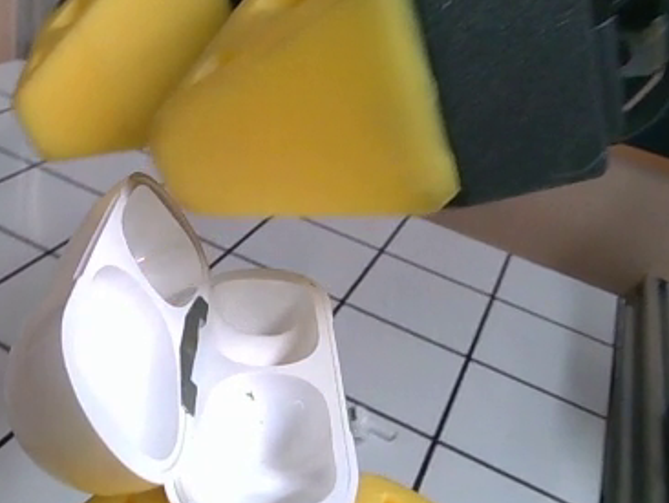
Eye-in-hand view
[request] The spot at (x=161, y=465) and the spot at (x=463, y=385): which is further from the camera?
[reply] Probably the spot at (x=463, y=385).
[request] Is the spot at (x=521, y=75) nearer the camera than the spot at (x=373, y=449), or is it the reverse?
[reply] Should be the spot at (x=521, y=75).
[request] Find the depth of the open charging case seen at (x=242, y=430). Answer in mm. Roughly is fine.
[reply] Looks like 84 mm.
